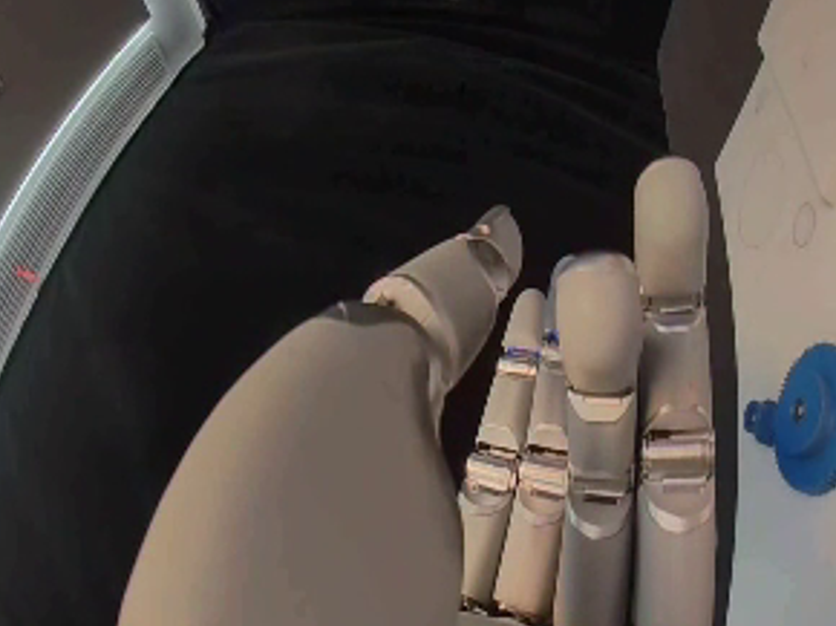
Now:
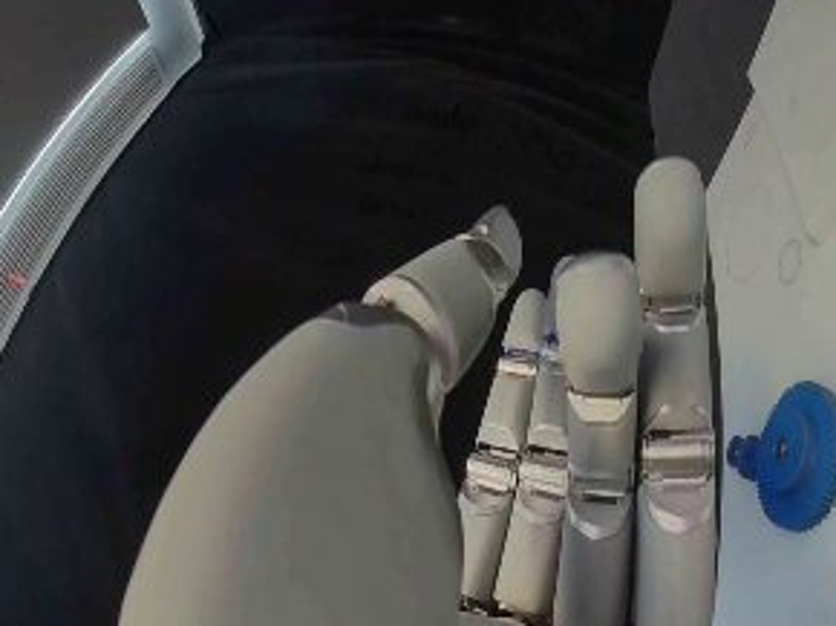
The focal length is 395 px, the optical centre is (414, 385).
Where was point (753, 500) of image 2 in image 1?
[771, 465]
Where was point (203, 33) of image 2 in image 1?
[205, 21]
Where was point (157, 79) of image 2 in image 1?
[160, 69]
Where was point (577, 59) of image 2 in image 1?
[584, 33]
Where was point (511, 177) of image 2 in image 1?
[520, 156]
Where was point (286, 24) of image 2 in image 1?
[289, 9]
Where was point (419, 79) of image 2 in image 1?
[425, 58]
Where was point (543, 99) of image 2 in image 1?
[550, 75]
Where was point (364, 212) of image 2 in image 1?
[373, 192]
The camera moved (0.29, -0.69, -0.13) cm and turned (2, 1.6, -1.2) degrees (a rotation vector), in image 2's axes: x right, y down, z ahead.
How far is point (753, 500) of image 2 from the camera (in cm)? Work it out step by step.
Same point in image 1: (771, 465)
Lens distortion: too large to triangulate
Estimated depth ≈ 19.9 cm
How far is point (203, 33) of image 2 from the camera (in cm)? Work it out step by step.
Same point in image 1: (205, 21)
Lens distortion: too large to triangulate
Estimated depth ≈ 117.2 cm
